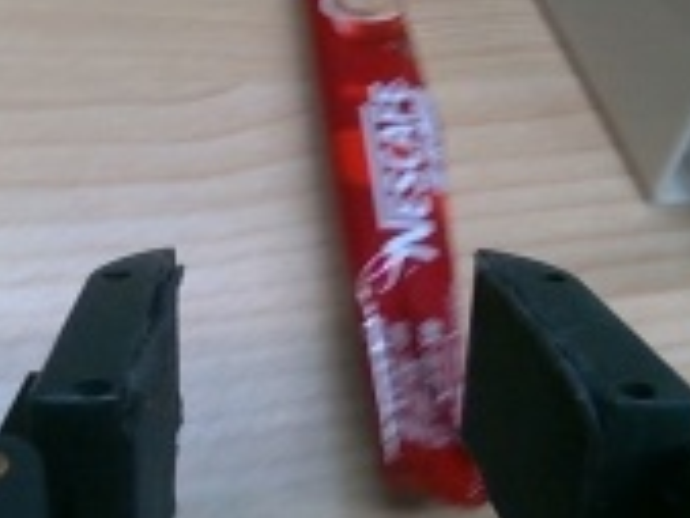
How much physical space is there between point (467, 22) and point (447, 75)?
19 mm

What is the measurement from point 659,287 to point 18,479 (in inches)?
5.38

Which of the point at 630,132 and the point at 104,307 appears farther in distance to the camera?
the point at 630,132

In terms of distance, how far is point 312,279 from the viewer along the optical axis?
0.153 meters

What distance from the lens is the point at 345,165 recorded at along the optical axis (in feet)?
0.495

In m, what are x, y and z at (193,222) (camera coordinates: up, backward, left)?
(0.006, -0.152, 0.027)

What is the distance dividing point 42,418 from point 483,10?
16.3 cm

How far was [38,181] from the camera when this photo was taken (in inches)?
5.82

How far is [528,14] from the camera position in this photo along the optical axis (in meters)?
0.210

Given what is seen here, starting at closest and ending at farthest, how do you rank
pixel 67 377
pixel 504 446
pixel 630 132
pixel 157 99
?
pixel 67 377, pixel 504 446, pixel 157 99, pixel 630 132

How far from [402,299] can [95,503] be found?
73 millimetres

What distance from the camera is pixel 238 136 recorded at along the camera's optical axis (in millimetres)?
166

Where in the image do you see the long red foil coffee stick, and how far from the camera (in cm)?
[381,193], 14.7 cm

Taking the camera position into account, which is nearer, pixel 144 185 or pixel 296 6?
pixel 144 185

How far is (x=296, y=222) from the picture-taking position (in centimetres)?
15.8

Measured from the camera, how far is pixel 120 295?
87 millimetres

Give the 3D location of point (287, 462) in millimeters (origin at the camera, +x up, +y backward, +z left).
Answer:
(-31, -133, 9)

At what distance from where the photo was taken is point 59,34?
0.550 ft
